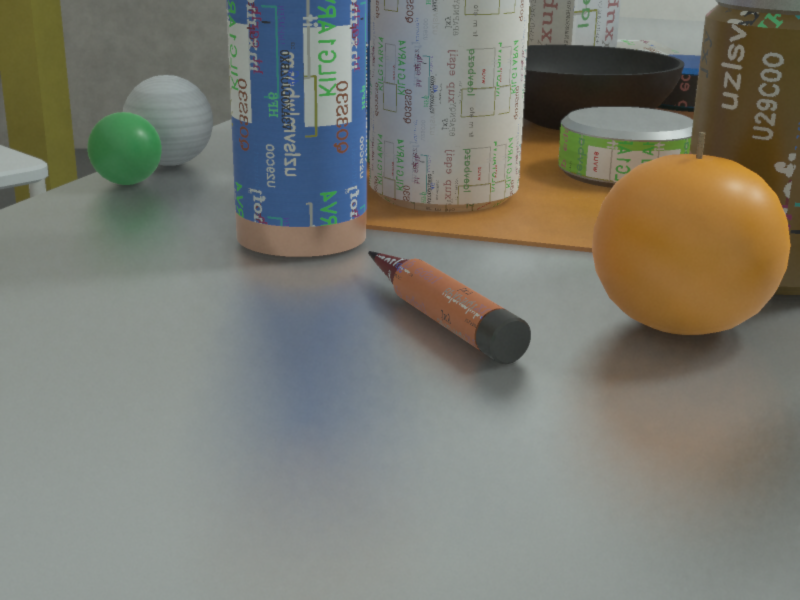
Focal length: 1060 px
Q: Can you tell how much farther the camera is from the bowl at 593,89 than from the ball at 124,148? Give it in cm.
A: 12.3 cm
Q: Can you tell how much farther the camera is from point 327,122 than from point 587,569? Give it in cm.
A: 20.8 cm
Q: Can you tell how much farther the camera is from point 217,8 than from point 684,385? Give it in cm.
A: 339.5 cm
